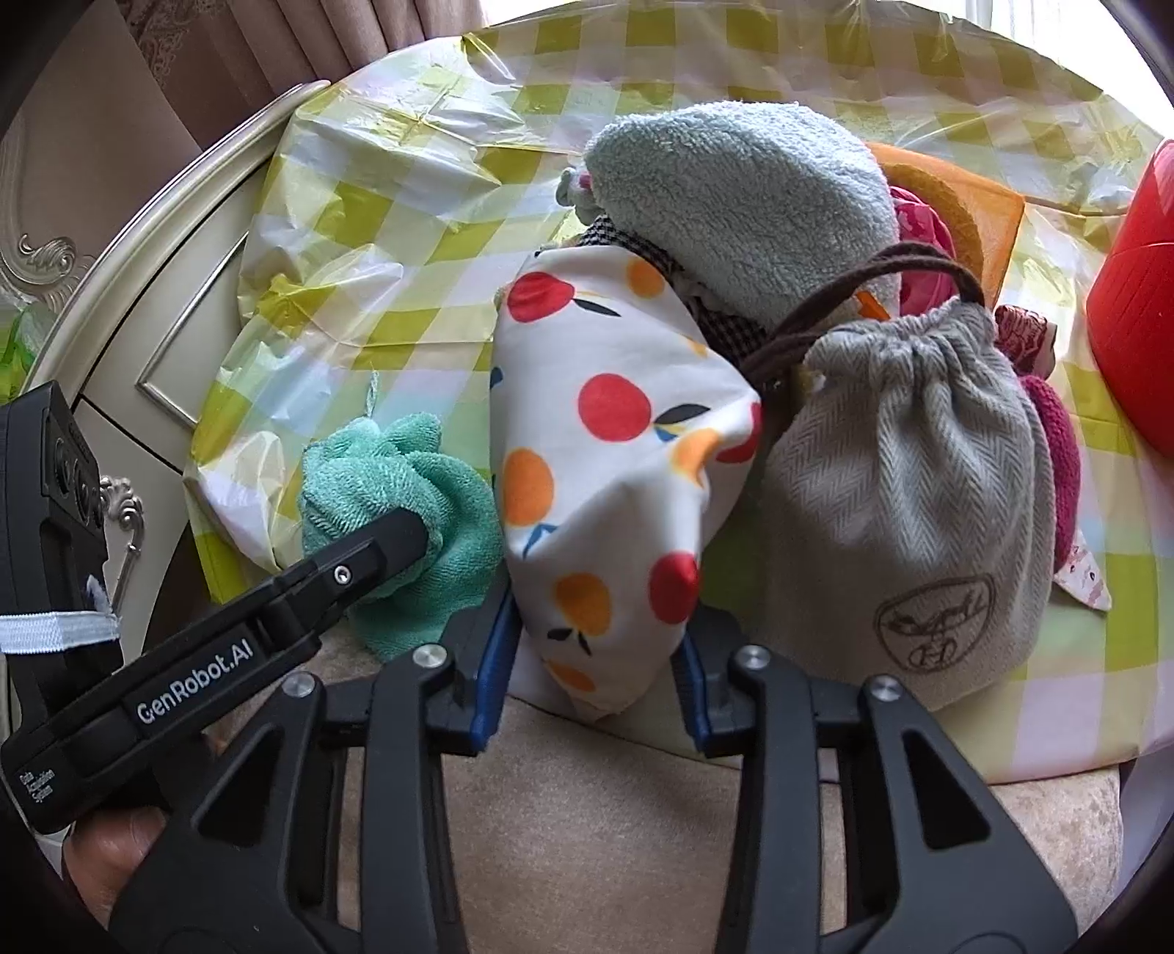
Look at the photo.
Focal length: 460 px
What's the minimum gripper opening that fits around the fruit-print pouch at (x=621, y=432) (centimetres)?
about 5.5 centimetres
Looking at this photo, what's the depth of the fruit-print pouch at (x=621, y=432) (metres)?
about 0.091 metres
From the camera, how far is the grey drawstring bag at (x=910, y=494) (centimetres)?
about 7.3 centimetres
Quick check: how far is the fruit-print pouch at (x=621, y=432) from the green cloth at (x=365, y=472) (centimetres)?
about 10.6 centimetres
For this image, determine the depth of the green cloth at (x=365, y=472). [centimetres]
about 14.9 centimetres
